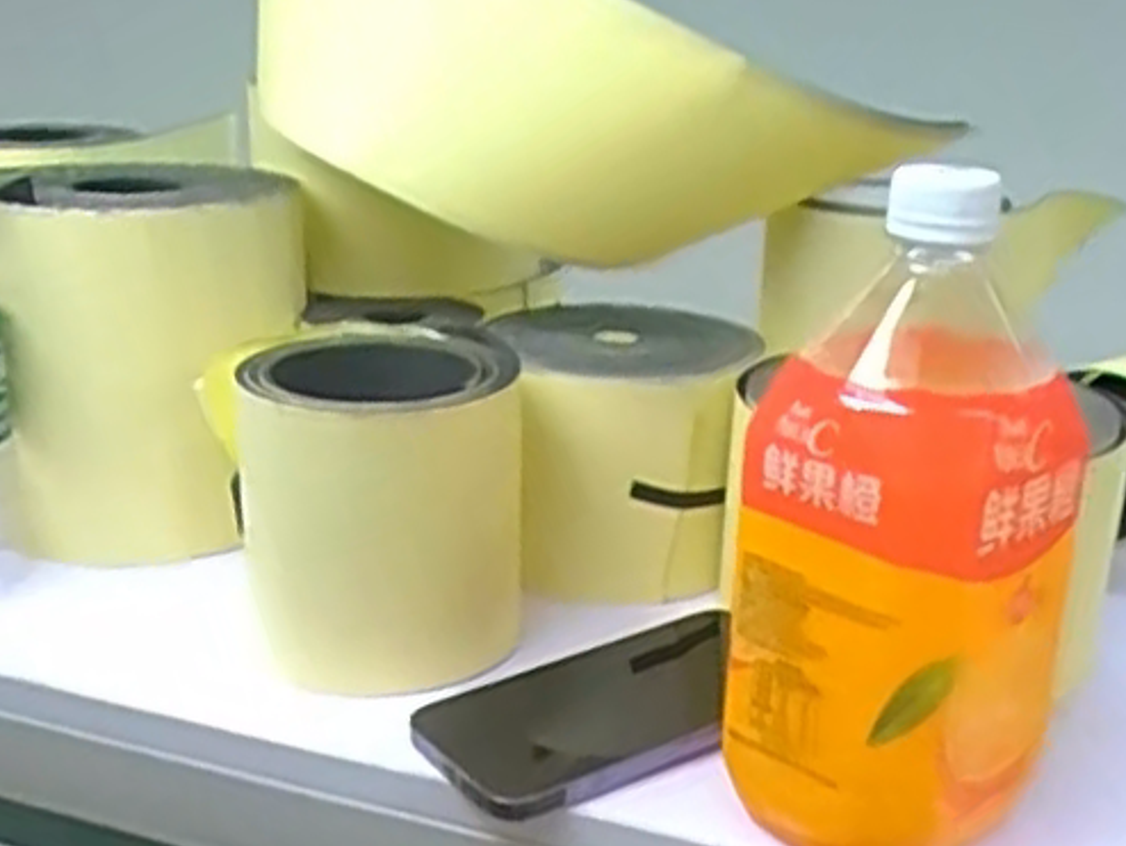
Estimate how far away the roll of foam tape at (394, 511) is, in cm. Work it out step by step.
Edge pixels: (377, 327), (377, 697)
Real span ≈ 14.6 cm
Span in the image = 697 − 327 = 370 px
Focal length ≈ 1360 px
Depth = focal length × real span ÷ span in the image = 1360 × 14.6 ÷ 370 = 53.7 cm
